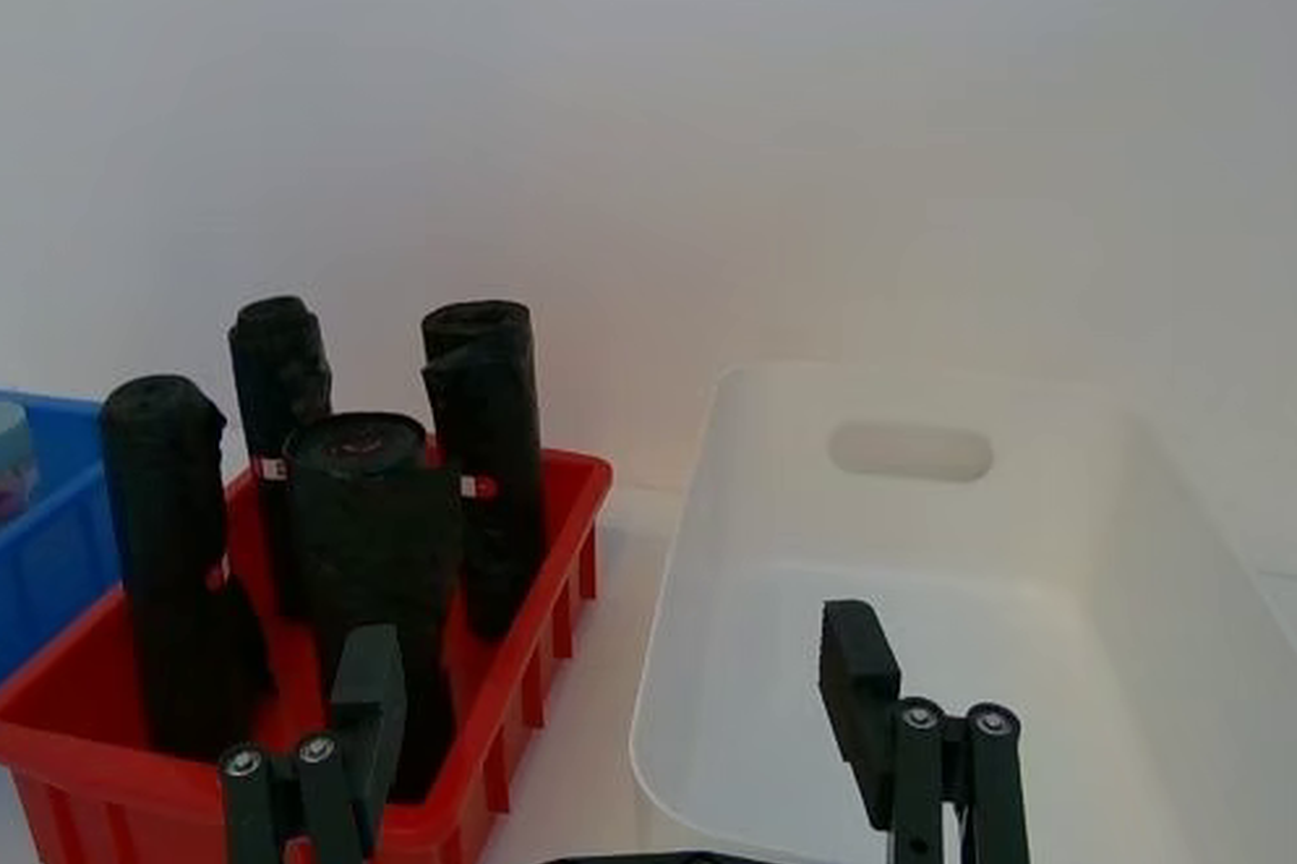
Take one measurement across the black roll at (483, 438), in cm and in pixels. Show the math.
Actual span: about 15.7 cm
Opposite edges: (473, 304), (499, 635)
Span in the image = sqrt((499 - 473)^2 + (635 - 304)^2) = 332 px
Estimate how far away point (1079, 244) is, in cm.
50.3
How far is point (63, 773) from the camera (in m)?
0.333
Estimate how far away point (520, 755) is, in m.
0.424
